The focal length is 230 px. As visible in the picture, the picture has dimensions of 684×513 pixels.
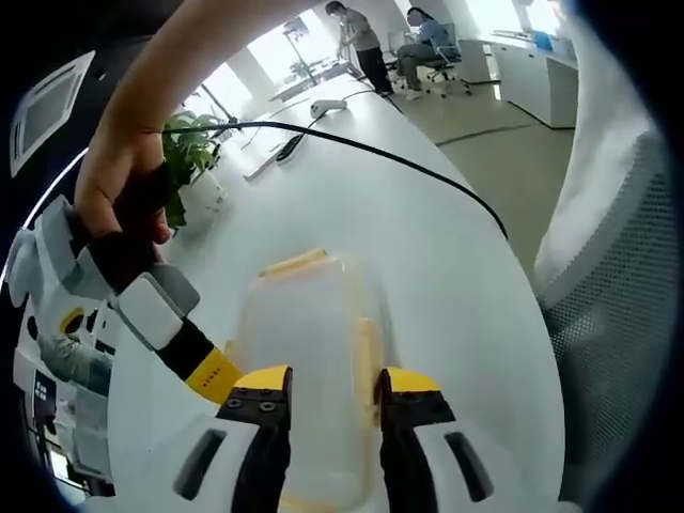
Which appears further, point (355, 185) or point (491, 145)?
point (491, 145)

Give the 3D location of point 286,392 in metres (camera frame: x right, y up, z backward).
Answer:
(-0.022, -0.055, -0.084)

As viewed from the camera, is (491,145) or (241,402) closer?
(241,402)

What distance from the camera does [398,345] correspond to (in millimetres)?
178

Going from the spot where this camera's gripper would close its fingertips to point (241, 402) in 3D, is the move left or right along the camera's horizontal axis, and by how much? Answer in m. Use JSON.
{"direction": "left", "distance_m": 0.036}

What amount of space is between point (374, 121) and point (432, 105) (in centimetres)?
254.4

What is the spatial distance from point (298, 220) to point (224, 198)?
288 mm

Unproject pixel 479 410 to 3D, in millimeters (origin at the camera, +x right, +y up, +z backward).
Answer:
(106, -111, -118)

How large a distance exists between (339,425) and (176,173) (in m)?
0.555

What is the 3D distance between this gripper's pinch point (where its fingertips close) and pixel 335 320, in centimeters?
9.3

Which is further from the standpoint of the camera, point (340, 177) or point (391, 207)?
point (340, 177)

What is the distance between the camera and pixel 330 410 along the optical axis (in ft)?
0.524

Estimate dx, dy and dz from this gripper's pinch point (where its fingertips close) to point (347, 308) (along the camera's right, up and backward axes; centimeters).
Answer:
(1.1, 0.7, -9.4)

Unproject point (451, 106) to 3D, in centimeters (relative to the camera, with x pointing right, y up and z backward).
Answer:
(132.1, 184.7, -191.5)

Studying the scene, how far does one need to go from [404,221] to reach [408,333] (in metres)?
0.128

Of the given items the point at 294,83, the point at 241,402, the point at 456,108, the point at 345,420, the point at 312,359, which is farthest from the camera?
the point at 294,83

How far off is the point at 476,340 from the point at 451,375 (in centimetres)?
3.5

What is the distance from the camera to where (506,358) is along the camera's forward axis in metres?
0.130

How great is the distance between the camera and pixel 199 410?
0.731ft

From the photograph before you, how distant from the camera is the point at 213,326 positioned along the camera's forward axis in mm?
298

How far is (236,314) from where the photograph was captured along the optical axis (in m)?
0.287

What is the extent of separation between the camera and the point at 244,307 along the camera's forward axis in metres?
0.287

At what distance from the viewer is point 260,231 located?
1.222ft

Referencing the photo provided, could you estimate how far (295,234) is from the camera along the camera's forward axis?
0.321 metres

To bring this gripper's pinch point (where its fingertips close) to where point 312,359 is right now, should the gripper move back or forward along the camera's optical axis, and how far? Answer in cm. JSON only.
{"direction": "forward", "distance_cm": 7.0}

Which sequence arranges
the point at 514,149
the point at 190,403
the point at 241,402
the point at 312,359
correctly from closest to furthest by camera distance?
the point at 241,402 → the point at 312,359 → the point at 190,403 → the point at 514,149

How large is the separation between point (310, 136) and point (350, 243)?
0.440 meters
